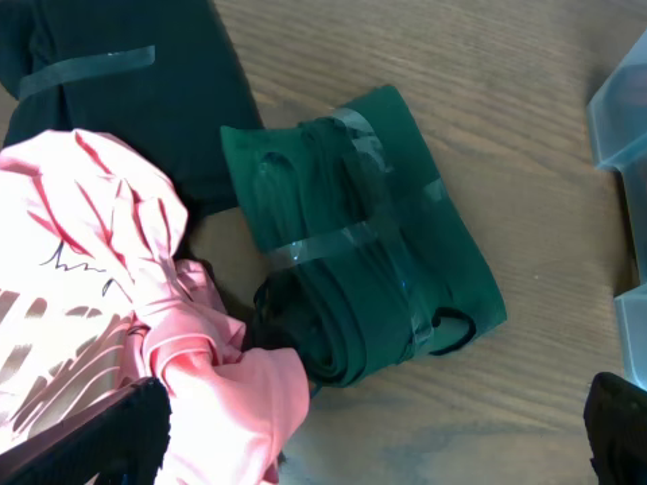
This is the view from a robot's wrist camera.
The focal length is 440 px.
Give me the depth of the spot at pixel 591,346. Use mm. The distance from the camera to the spot at pixel 591,346 is 282 millimeters.
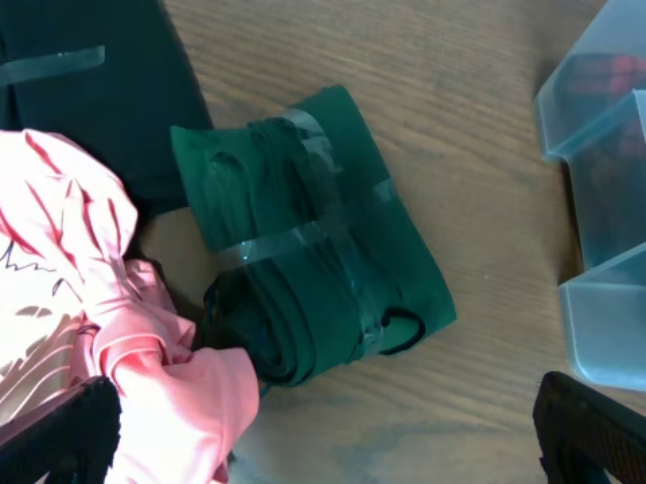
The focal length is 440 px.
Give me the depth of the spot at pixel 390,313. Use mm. The distance from the camera to the spot at pixel 390,313 is 250 millimeters.
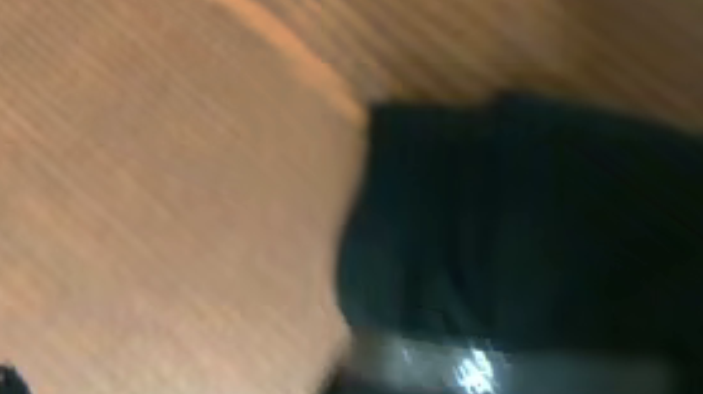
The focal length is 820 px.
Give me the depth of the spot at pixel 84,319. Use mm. The distance from the camera to the spot at pixel 84,319 is 274 millimeters.
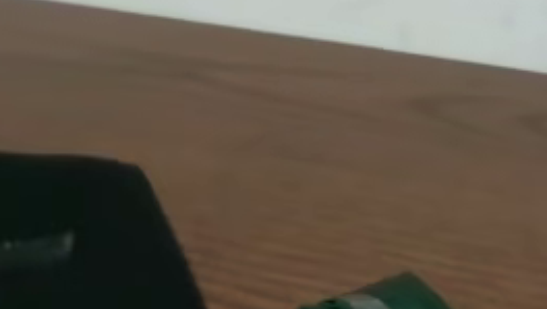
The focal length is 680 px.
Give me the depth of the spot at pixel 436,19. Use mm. The distance from the camera to the spot at pixel 436,19 is 577 millimeters.
